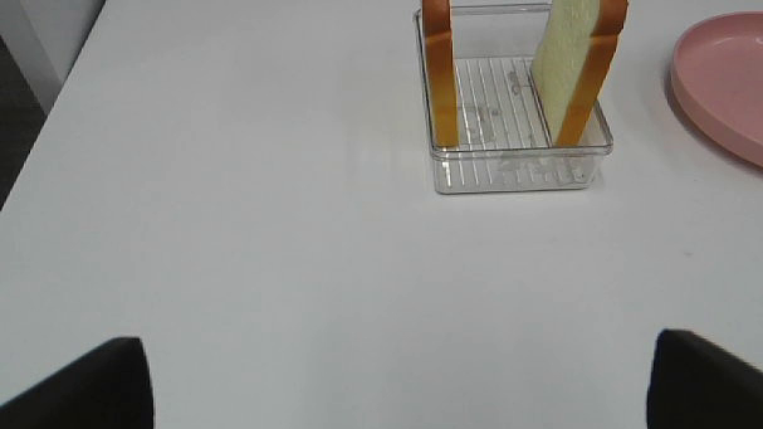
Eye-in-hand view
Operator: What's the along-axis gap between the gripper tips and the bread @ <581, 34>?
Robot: About 36.9 centimeters.
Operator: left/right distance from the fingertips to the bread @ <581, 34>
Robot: Right by 13.8 centimeters.
